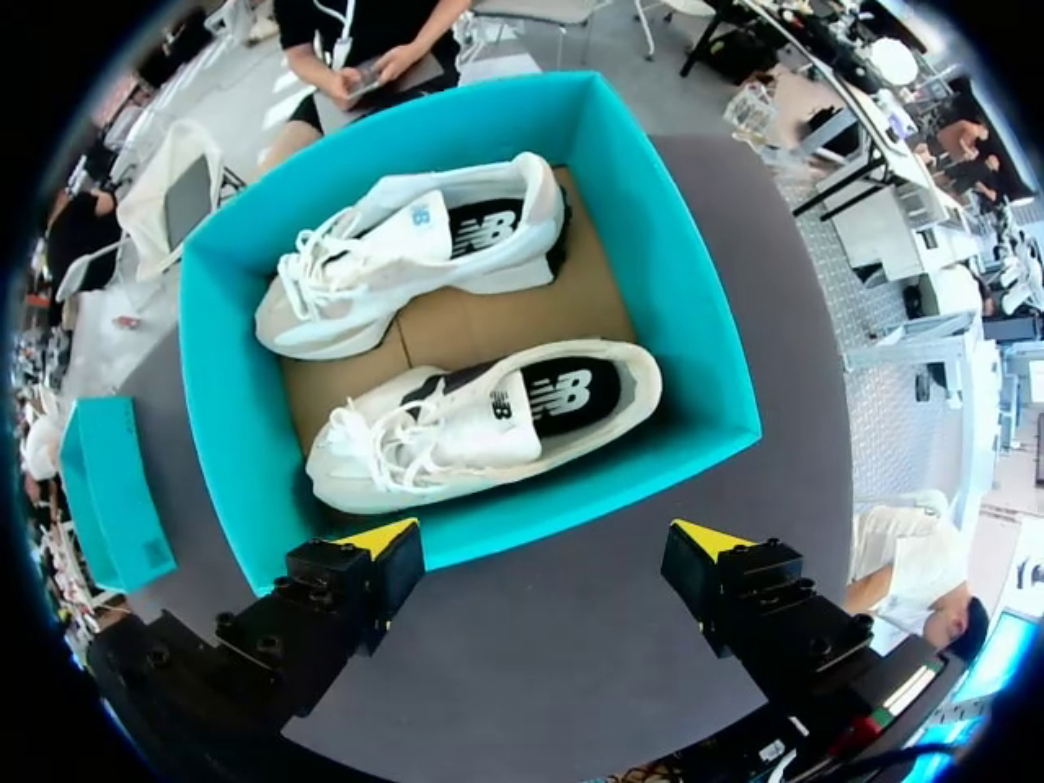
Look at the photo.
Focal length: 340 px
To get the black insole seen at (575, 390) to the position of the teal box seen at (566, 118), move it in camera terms 0 in left, 9 in up and 2 in back.
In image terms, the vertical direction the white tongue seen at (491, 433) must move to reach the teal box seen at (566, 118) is up.
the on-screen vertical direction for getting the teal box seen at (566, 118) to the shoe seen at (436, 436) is down
